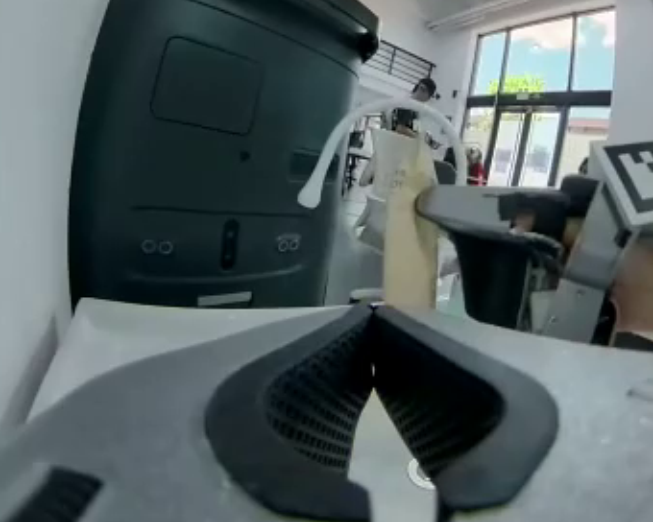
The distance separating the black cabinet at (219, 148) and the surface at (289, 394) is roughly 42.5 cm.
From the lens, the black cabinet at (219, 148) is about 42.0 cm away.
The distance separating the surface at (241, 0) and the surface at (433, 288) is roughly 47.4 cm.
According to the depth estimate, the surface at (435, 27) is 493.2 cm from the camera.
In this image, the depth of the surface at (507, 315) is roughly 18.2 cm.
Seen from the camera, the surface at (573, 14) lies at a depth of 262.5 cm.
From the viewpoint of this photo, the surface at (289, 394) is 8.1 cm away.
